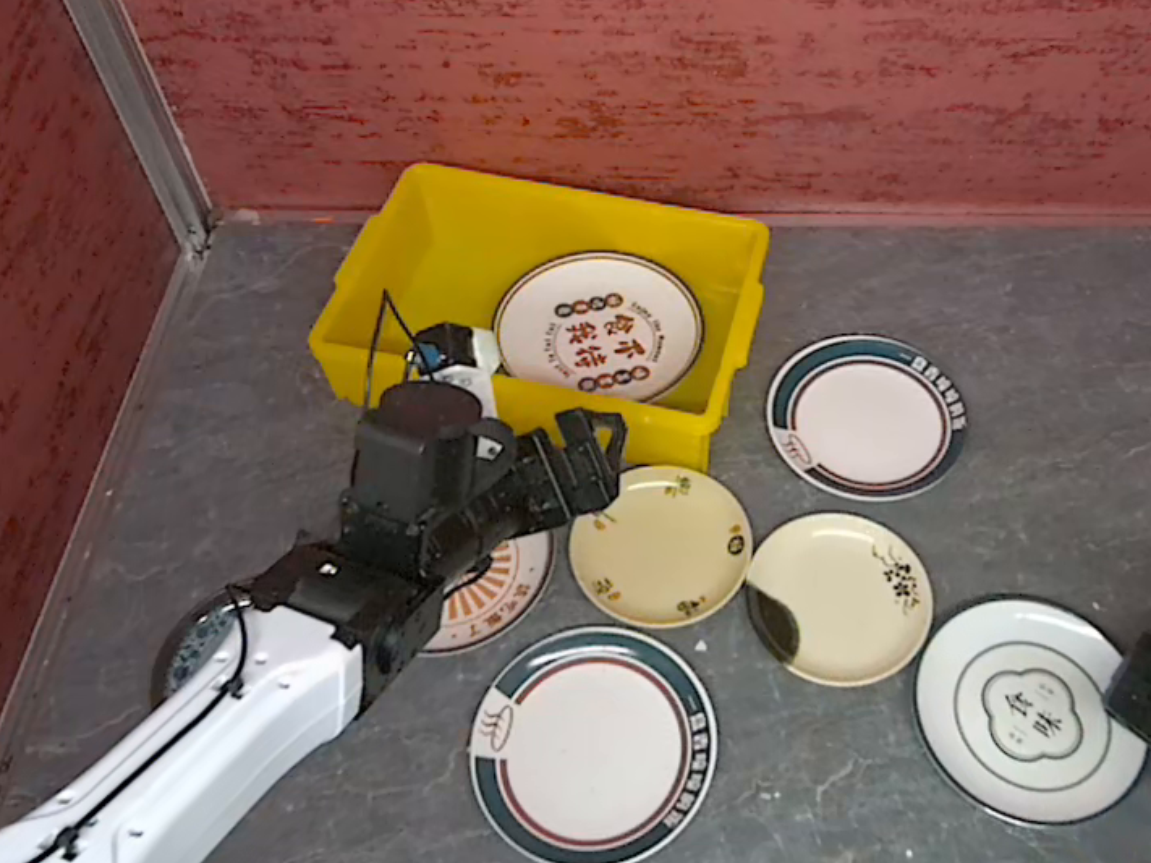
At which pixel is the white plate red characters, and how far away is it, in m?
(598, 324), 1.130 m
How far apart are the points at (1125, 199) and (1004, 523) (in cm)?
44.6
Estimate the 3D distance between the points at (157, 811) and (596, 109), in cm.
82.5
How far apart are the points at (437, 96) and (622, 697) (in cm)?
60.8
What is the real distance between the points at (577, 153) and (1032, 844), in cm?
76.4
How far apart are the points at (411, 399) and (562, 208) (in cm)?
56.8
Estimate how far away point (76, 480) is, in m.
1.06
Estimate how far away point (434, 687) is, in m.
0.92
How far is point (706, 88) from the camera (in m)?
1.15
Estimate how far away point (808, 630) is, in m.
0.95
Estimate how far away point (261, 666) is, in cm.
54.9
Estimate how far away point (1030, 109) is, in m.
1.17
